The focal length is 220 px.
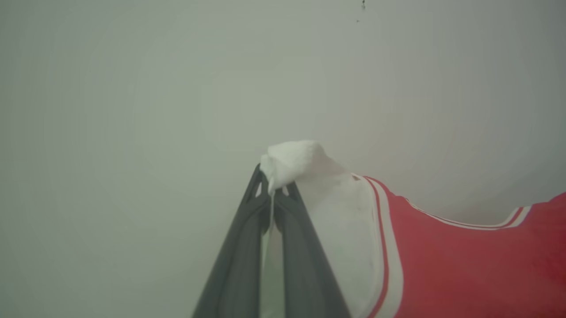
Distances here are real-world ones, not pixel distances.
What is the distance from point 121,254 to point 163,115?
7.98 inches

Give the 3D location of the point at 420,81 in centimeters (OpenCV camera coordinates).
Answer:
(22.0, -11.2, 33.6)

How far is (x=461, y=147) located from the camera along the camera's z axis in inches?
10.87

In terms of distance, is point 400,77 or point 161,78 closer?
point 161,78

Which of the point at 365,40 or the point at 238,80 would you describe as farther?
the point at 365,40

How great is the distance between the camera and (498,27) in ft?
1.121

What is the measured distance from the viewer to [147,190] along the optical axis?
0.270 metres

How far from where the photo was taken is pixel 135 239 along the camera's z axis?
11.17 inches

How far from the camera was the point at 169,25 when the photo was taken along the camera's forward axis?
0.920ft

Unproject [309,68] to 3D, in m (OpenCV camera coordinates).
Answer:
(0.041, -0.125, 0.323)

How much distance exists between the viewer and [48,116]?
26.0 centimetres

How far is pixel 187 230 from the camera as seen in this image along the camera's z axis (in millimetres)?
283

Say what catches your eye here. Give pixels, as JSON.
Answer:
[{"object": "red soft-fabric jersey", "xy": [464, 260]}]

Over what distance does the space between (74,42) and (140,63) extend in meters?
0.085

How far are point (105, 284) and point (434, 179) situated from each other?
48.7 cm

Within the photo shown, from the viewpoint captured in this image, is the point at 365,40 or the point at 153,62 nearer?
the point at 153,62

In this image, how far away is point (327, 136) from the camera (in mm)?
267

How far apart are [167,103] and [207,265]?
0.227m
